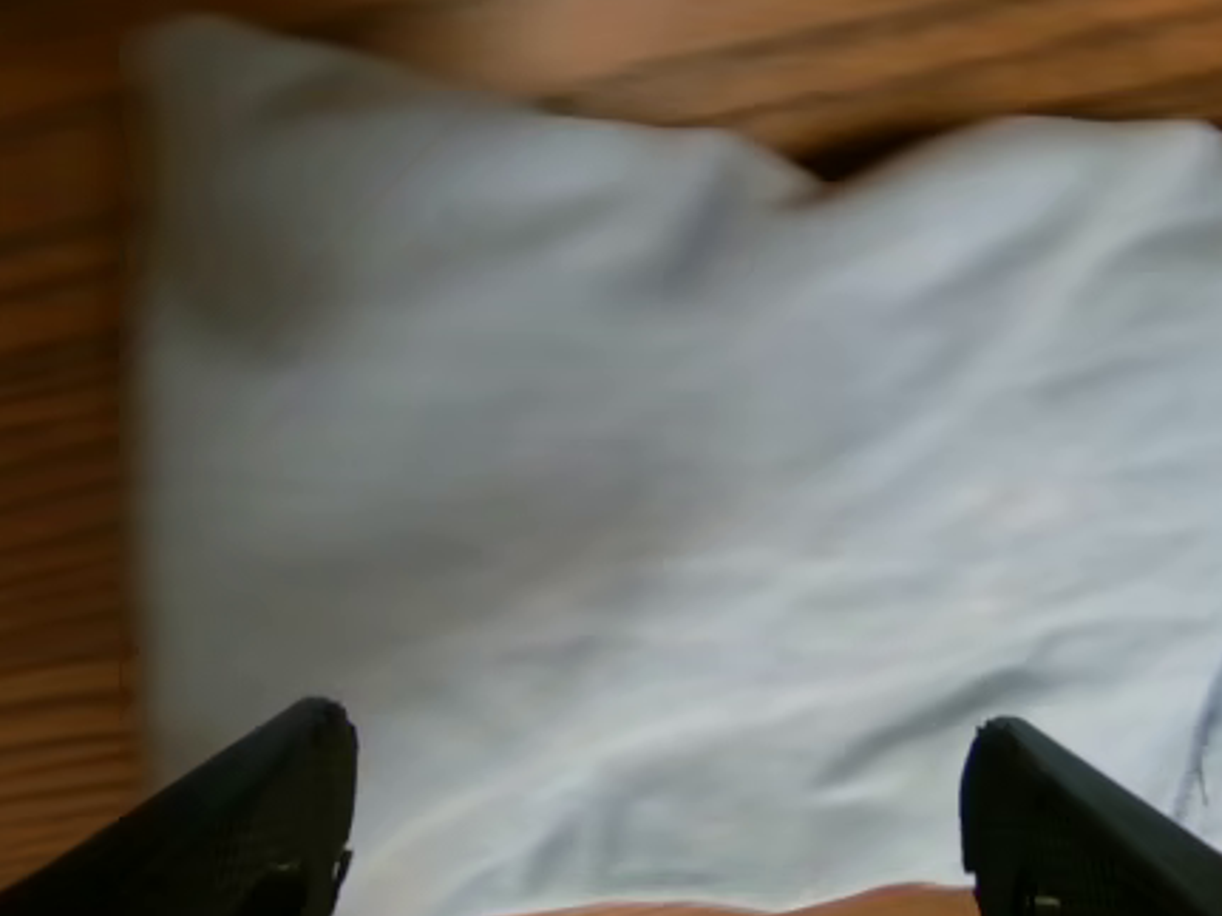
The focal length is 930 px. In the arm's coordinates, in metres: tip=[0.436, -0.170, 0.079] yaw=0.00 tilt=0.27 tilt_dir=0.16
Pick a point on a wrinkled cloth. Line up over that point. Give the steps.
Wrinkled cloth: pixel (698, 472)
Going straight down, the gripper lands at: (560, 474)
Offset right in the picture ≈ 0.023 m
Offset up in the picture ≈ 0.000 m
Picture right, in the arm's axes = (cos(yaw), sin(yaw)) = (cos(0.00), sin(0.00)) = (1.000, 0.000)
Picture up, in the arm's axes = (-sin(yaw), cos(yaw)) = (0.000, 1.000)
Move = offset right × picture right + offset up × picture up = 0.023 × (1.000, 0.000) + 0.000 × (0.000, 1.000) = (0.023, 0.000) m
Target = tip + move = (0.436, -0.170) + (0.023, 0.000) = (0.459, -0.170) m
Length of the move = √(0.023² + 0.000²) = 0.023 m
Lined up already (within 0.02 m)? 0.023 ≥ 0.02, so no
